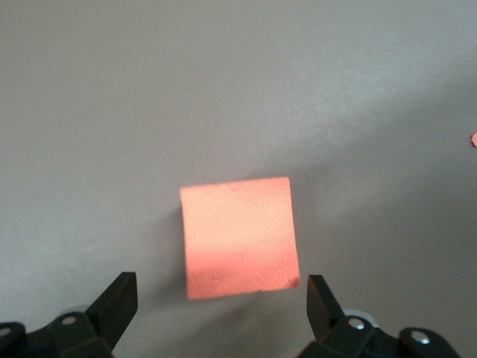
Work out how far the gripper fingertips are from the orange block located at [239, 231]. 0.040 meters, roughly.
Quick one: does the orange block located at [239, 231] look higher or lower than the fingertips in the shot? In the shot, the orange block located at [239, 231] appears higher than the fingertips.
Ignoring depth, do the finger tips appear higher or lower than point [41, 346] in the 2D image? In the 2D image, the finger tips appear higher than point [41, 346].
